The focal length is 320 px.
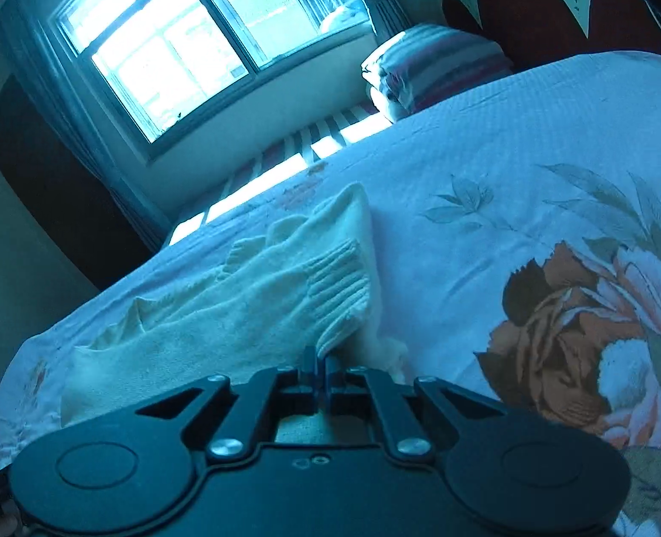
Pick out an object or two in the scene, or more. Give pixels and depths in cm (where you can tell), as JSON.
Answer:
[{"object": "sweater", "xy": [228, 308]}, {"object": "bedspread", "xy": [478, 214], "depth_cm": 18.6}]

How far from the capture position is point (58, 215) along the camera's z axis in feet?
5.848

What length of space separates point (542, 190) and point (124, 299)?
499 millimetres

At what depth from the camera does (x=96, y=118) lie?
1431mm

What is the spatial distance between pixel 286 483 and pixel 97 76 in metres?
2.346

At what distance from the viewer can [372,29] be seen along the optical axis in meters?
1.412

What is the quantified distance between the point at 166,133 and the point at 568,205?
6.854ft

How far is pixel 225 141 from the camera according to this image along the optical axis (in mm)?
1727

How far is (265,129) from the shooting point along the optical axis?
1.720 metres

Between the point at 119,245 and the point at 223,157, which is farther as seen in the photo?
the point at 119,245

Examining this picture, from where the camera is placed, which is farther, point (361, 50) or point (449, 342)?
point (361, 50)

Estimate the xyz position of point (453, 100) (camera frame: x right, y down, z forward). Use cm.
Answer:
(15.4, -21.1, 33.7)

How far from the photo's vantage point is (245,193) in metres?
1.387

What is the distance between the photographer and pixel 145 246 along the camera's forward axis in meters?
1.997

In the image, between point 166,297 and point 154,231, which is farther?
point 154,231

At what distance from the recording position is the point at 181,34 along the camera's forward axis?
4.454 ft

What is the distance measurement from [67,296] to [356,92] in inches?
105.78

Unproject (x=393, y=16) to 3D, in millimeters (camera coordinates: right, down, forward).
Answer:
(343, -1348, 1279)
